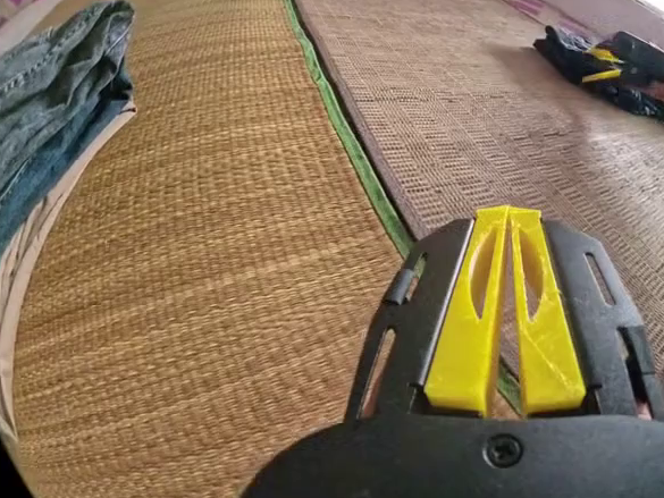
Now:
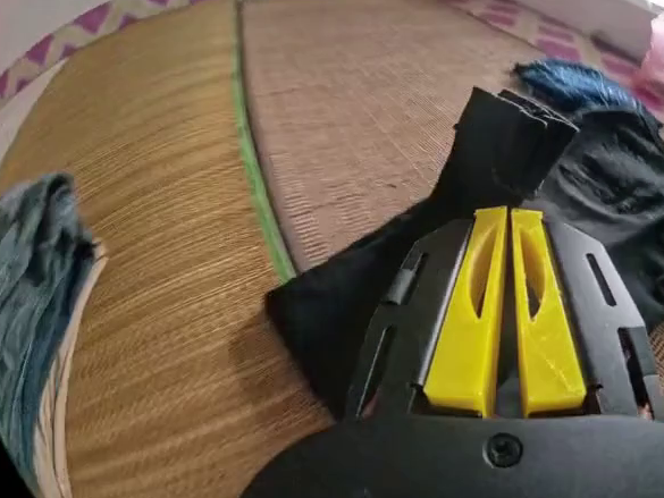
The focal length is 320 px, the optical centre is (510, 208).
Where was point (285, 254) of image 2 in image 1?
[348, 127]
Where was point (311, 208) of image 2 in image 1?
[374, 98]
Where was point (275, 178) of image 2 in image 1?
[336, 72]
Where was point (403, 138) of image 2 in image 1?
[455, 71]
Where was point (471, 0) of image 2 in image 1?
out of view
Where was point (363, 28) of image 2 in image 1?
out of view
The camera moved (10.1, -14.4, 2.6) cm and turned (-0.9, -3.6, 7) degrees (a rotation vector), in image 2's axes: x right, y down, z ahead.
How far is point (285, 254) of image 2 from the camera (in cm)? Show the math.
In image 1: (348, 127)
Lens distortion: too large to triangulate
Depth by eye ≈ 35.6 cm
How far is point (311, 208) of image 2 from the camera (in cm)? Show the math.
In image 1: (374, 98)
Lens distortion: too large to triangulate
Depth by eye ≈ 42.1 cm
